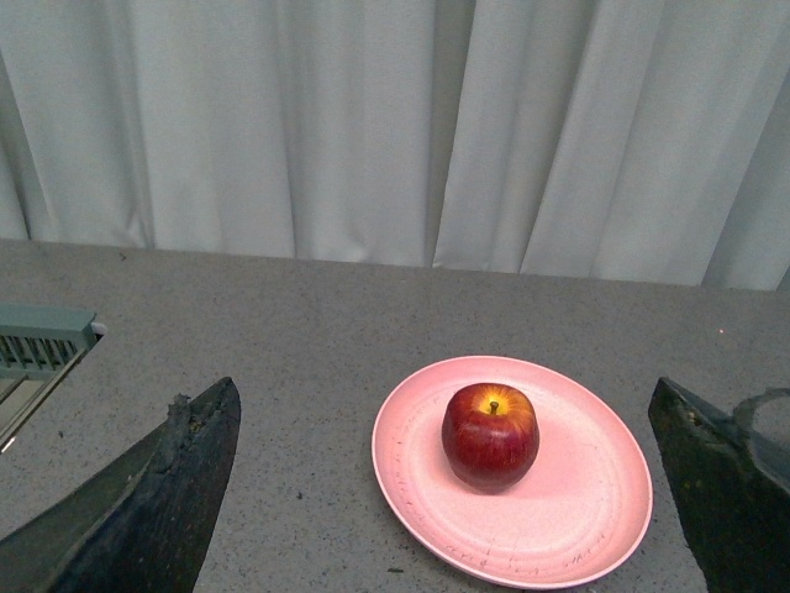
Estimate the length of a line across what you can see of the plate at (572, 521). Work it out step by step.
Real span ≈ 22.2 cm
Opposite edges: (381, 407), (642, 537)
Span in pixels = √((642 − 381)² + (537 − 407)²) = 292 px
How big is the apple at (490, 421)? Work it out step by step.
Real span ≈ 8.3 cm
Opposite edges: (490, 383), (490, 492)
Span in pixels = 492 − 383 = 109 px
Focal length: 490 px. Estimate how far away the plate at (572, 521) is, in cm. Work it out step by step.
Distance from the camera = focal length × real span ÷ span in pixels = 490 × 22.2 ÷ 292 = 37.3 cm
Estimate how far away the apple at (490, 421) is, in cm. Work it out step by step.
Distance from the camera = focal length × real span ÷ span in pixels = 490 × 8.3 ÷ 109 = 37.3 cm
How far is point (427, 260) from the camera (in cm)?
71.5
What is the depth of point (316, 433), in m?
0.446
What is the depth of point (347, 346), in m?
0.557
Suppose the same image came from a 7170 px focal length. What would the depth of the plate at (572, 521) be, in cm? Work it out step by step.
Distance from the camera = focal length × real span ÷ span in pixels = 7170 × 22.2 ÷ 292 = 545.1 cm
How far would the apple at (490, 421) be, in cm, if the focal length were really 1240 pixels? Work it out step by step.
Distance from the camera = focal length × real span ÷ span in pixels = 1240 × 8.3 ÷ 109 = 94.4 cm
